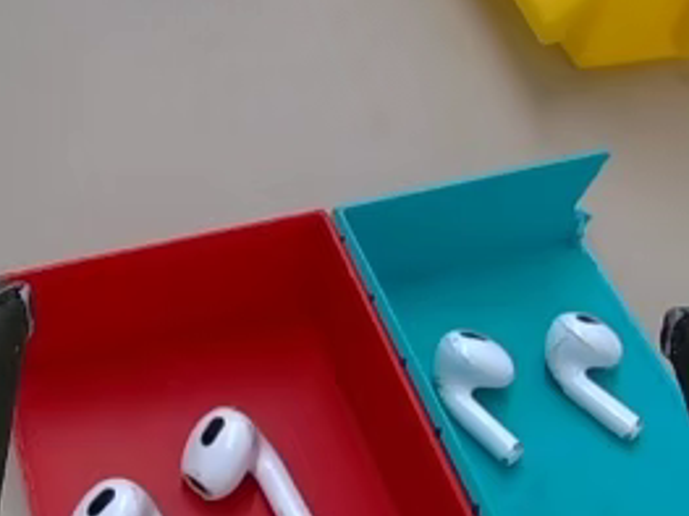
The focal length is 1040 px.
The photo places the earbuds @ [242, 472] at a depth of 20.9 cm.
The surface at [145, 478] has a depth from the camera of 21.2 cm.
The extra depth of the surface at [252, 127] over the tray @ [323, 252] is 5.9 cm.
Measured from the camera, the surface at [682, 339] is 10.1 cm away.
